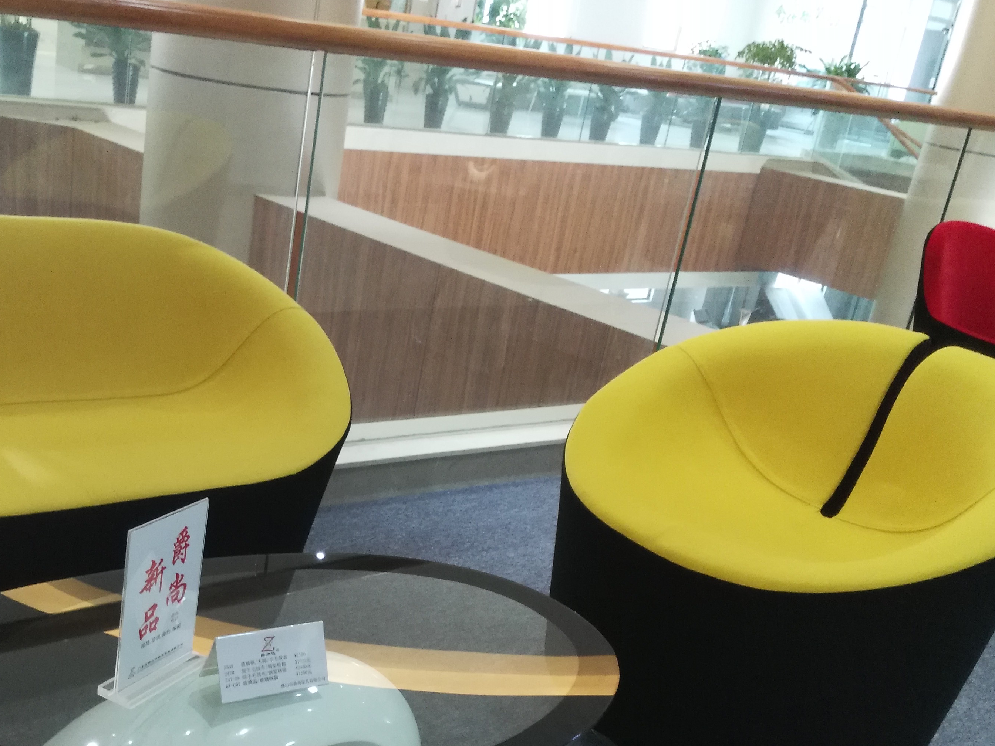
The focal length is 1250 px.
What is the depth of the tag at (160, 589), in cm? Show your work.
Endpoints: (177, 509), (141, 698)
Physical size ~ 22.7 cm
Apparent size = sqrt((177 - 141)**2 + (698 - 509)**2) = 192 px
Depth = focal length * physical size / apparent size = 1250 * 22.7 / 192 = 147.8 cm
